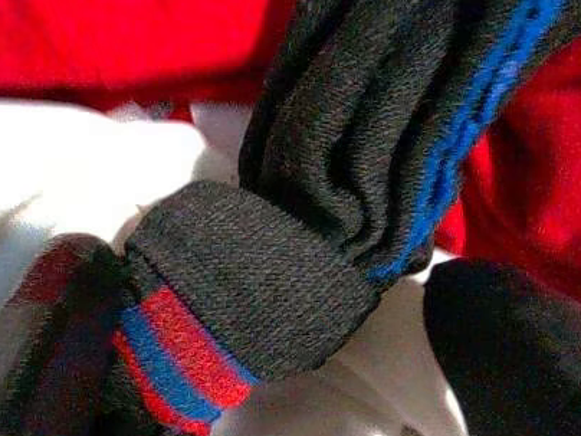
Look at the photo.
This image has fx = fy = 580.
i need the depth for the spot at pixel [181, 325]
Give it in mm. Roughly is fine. 89mm
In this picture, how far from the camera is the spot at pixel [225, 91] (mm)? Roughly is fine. 120mm
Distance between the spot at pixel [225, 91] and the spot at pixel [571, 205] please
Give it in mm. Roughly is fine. 68mm
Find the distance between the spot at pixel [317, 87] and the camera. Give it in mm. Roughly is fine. 84mm
